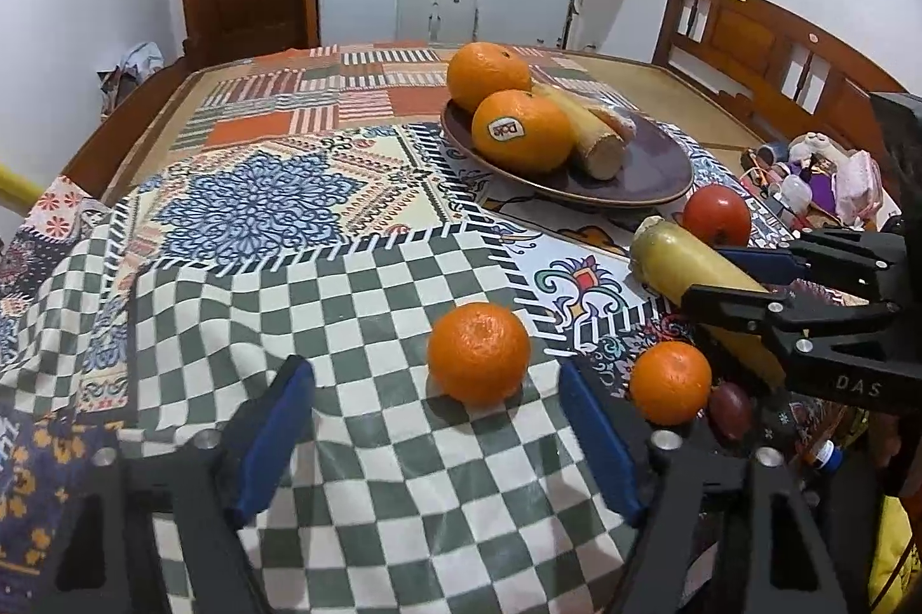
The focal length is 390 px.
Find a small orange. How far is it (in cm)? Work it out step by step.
Location: (477, 348)
Edge pixels: (427, 354), (529, 354)
Size in the image = 529 − 427 = 102 px
Physical size ≈ 3.5 cm
Distance from the camera = focal length × physical size ÷ size in the image = 390 × 3.5 ÷ 102 = 13.4 cm
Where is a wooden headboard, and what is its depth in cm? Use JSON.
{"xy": [710, 19], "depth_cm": 105.8}
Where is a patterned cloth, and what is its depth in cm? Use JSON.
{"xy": [311, 217], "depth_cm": 21.9}
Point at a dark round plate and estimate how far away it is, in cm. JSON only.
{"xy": [657, 171], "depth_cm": 25.6}
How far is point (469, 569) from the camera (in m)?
0.092
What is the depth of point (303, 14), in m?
1.807
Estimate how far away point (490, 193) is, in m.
0.243
